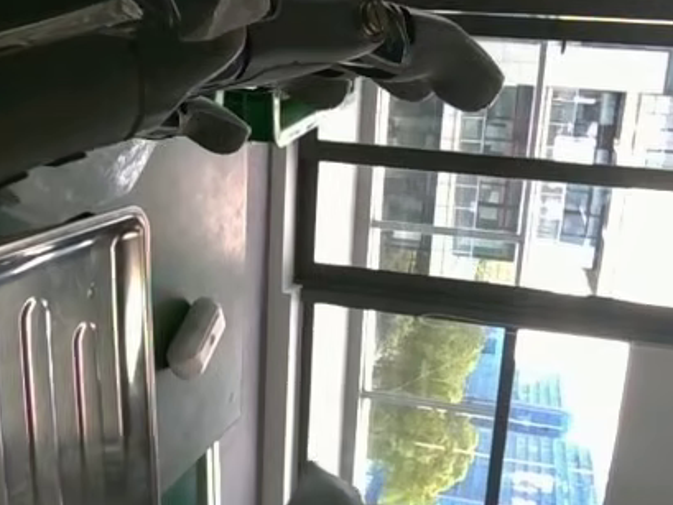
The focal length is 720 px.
does the spot at pixel [635, 288] exceed 140 centimetres in distance from the camera
Yes.
Compute the norm of the vector from the spot at pixel [570, 140] to the spot at pixel [589, 316]. Use centimeters. Roughly is fine. Don't use digits.
Fifty-five centimetres.
How far away does the spot at pixel [448, 237] sit from the point where this was shot? Use centimeters. Roughly is fine. Don't use digits.
Two hundred thirty-three centimetres.
How far back from the lens is the spot at pixel [570, 140]? Use centimeters. Roughly is fine. Don't use digits.
Two hundred sixteen centimetres.
Say how far the spot at pixel [448, 237] is from the spot at pixel [402, 387]. Use centimeters. Roughly is fine. Don't use digits.
Fifty-eight centimetres.
